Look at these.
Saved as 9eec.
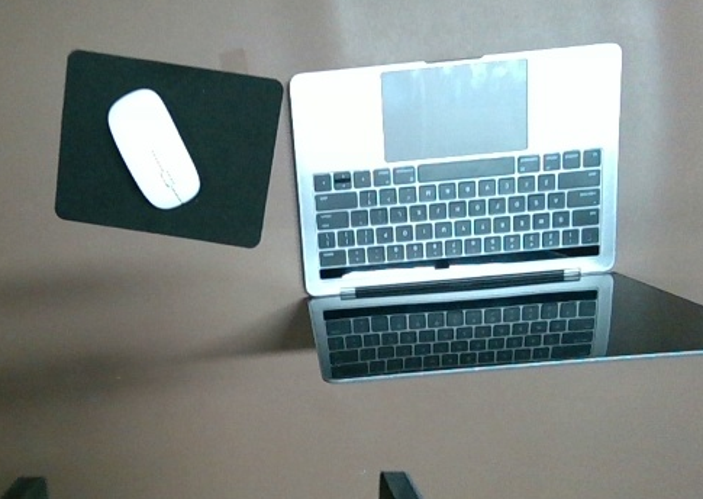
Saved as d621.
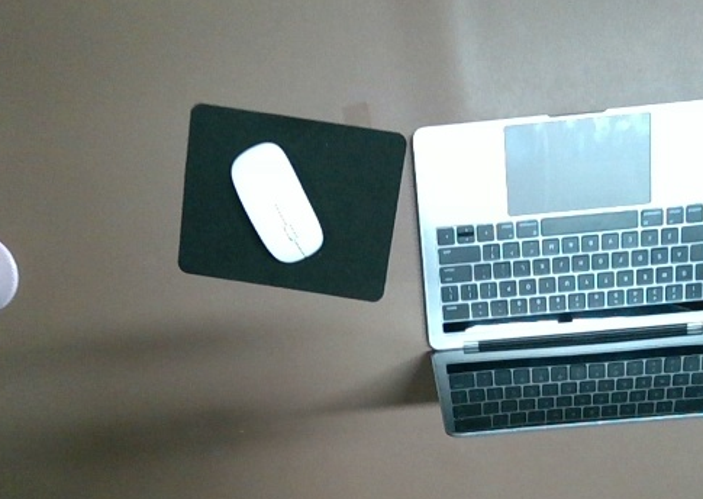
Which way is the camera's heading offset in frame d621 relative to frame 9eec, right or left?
left
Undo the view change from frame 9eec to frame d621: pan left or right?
right
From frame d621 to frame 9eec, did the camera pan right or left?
right
